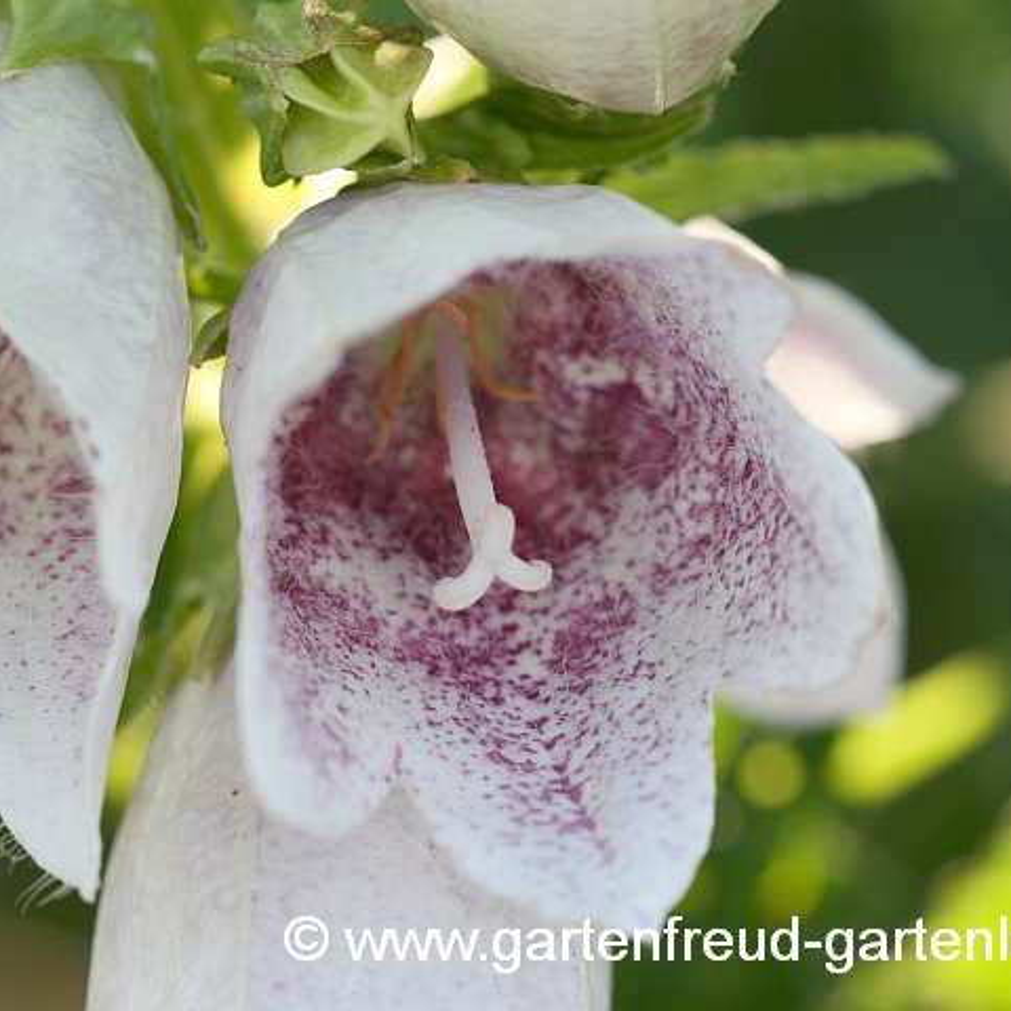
**Depth of the green leaf @ x=778, y=173 from the viewer (cm)? Leave out the unit.**
20.0

**distance camera the stigma @ x=474, y=477
In cm, please. Leave out the unit.**
17.3

